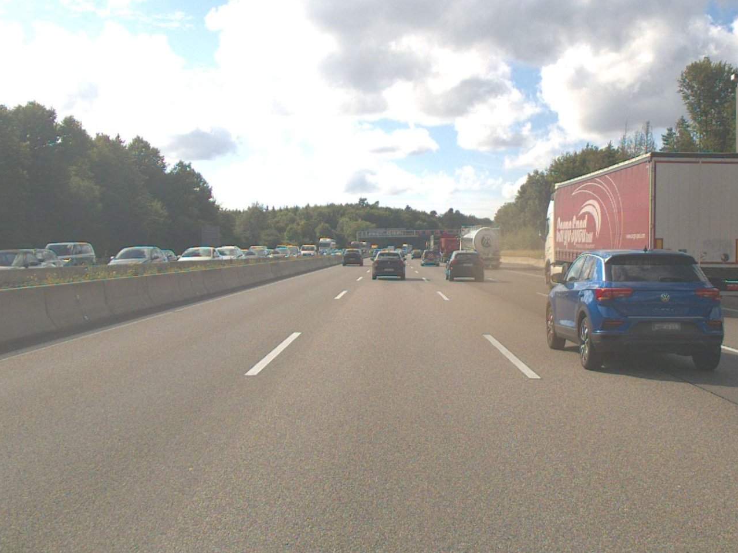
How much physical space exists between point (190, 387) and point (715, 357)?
5.90m

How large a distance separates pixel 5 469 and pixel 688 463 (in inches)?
189

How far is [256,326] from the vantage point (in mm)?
18601

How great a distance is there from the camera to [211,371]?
1190 cm

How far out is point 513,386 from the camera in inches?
416

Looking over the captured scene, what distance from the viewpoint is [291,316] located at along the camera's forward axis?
2170cm

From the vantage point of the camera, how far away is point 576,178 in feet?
108

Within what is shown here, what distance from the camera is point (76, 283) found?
1871 cm

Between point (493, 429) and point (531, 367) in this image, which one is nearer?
point (493, 429)

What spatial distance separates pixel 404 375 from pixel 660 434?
4.33 m

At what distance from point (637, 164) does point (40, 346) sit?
16.4 m

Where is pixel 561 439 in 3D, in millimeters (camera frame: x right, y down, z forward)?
(1570, 1269, 7584)

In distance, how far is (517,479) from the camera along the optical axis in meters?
6.34

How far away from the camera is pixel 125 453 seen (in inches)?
283

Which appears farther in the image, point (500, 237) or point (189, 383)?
point (500, 237)

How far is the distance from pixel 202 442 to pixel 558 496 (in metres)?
3.08

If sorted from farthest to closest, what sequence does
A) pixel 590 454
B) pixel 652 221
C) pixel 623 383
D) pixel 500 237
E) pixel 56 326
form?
pixel 500 237 > pixel 652 221 > pixel 56 326 > pixel 623 383 > pixel 590 454

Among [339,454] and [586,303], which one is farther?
[586,303]

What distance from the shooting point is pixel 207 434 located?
25.7ft

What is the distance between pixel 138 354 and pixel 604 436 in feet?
25.6

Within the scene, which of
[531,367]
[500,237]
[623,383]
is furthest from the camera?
[500,237]

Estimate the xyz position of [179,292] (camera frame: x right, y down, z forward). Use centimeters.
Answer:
(-539, 45, 2691)

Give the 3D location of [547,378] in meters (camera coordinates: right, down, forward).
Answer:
(2.15, 1.17, 11.23)
